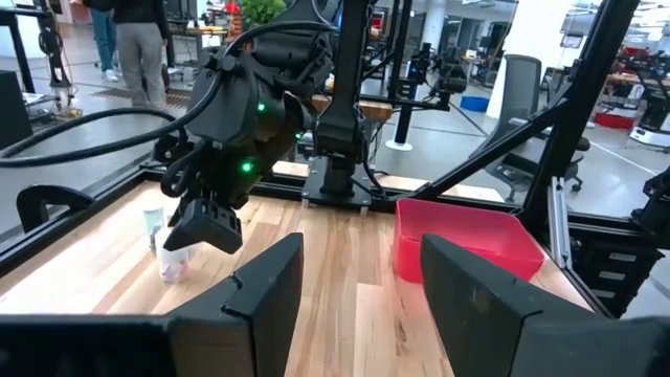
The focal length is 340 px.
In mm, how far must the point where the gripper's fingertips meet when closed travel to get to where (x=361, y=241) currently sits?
440

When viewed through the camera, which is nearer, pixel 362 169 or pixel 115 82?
pixel 362 169

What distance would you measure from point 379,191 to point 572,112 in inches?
13.52

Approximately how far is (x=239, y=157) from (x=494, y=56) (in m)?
5.04

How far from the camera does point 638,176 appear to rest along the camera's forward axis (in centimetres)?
354.7

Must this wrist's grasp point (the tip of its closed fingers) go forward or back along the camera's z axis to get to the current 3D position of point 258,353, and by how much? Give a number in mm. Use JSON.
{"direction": "back", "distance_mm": 48}

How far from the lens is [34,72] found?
12.225 feet

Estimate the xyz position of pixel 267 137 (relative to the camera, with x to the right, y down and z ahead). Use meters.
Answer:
(-0.065, -0.050, 0.315)

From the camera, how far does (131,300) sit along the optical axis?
1.258 ft

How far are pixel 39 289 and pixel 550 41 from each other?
17.590ft

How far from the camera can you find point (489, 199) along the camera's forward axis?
28.79 inches

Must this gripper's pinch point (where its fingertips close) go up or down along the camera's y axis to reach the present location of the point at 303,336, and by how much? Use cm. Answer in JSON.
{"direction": "down", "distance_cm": 13.9}

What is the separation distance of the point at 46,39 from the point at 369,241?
4.50 metres

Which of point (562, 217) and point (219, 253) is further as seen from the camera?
point (562, 217)

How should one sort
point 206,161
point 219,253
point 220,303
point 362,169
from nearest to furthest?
point 220,303 → point 206,161 → point 219,253 → point 362,169

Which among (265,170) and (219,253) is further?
(219,253)

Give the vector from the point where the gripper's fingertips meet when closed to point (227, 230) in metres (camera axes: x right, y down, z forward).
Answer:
(-0.118, 0.020, 0.224)

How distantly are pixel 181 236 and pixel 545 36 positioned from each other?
5.25 m

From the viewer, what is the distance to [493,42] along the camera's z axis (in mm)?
4441

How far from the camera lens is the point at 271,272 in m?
0.08

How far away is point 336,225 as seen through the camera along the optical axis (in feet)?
1.90

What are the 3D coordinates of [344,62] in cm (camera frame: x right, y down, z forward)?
(1.1, -18.6, 49.0)

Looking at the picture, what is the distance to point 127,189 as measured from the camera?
599mm

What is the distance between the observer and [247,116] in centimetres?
28.5

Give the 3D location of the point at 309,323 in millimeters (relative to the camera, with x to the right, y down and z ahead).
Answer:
(-32, 150, 384)

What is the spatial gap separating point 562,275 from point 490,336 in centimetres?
56.2

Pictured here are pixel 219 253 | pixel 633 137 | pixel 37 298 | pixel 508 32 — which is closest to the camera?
pixel 37 298
